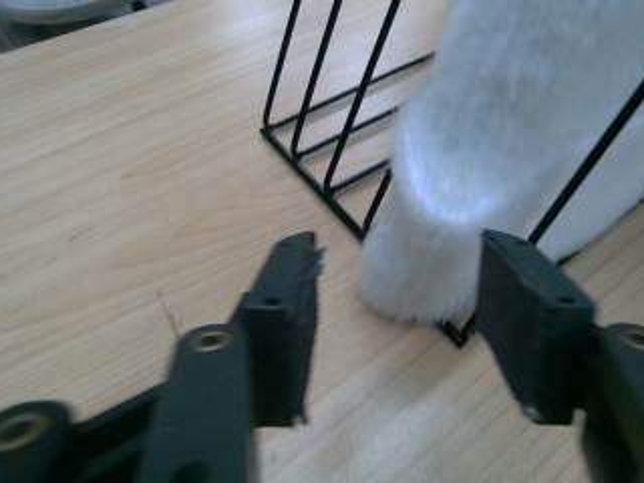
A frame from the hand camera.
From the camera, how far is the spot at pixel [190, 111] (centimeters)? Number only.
27.1
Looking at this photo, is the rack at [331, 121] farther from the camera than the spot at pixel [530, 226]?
Yes
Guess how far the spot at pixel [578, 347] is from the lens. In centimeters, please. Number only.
7.3
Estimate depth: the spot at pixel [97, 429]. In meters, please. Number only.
0.065
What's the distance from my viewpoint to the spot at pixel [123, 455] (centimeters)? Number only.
6.3
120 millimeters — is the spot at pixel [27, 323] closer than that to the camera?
No
